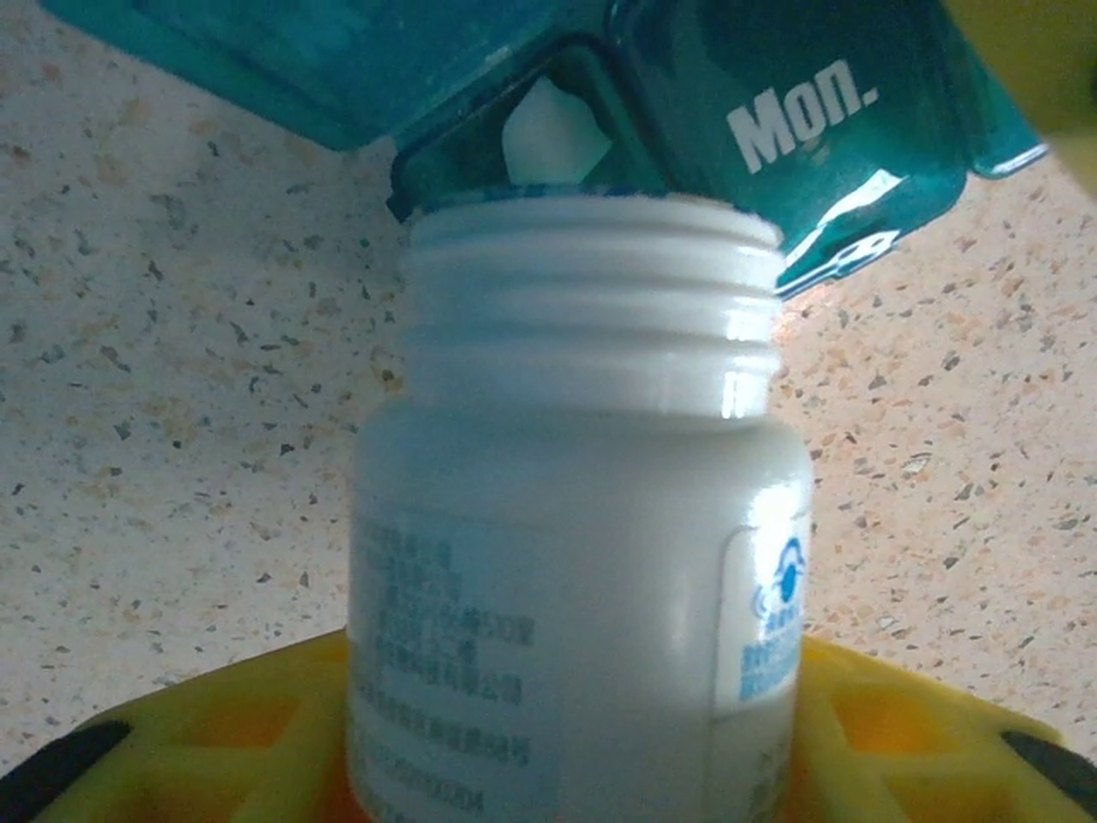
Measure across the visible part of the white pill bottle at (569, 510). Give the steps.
True size: about 4.3 cm
Opposite edges: (356, 502), (809, 520)
Size in pixels = sqrt((809 - 356)^2 + (520 - 502)^2) = 453 px
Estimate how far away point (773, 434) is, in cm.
6.3
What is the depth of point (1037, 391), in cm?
11.6
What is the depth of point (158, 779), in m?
0.06
